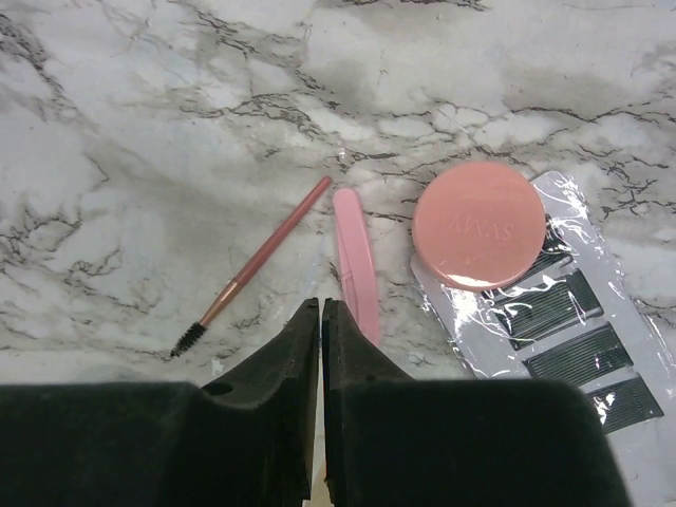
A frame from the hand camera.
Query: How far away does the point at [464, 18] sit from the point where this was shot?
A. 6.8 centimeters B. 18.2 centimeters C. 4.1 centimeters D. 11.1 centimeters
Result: B. 18.2 centimeters
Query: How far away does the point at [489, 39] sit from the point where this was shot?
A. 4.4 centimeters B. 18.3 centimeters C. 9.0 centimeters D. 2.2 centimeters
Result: B. 18.3 centimeters
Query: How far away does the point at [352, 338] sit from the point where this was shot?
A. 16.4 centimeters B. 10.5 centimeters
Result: B. 10.5 centimeters
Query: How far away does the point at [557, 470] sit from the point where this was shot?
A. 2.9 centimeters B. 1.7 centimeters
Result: A. 2.9 centimeters
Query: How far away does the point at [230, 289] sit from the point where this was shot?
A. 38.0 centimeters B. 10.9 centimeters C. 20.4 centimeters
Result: C. 20.4 centimeters
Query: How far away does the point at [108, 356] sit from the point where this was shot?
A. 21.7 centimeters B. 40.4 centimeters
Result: A. 21.7 centimeters
